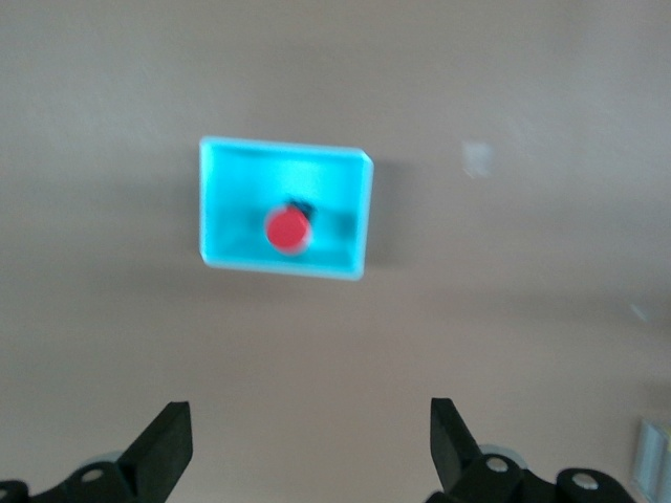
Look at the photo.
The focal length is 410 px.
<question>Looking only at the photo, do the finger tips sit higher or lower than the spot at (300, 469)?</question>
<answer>Higher</answer>
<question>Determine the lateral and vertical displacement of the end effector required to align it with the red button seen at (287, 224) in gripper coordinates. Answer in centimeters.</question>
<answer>Left 3.3 centimeters, then up 7.3 centimeters</answer>
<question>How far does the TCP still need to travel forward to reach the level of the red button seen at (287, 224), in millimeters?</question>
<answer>190 millimeters</answer>
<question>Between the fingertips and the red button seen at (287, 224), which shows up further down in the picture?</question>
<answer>The fingertips</answer>
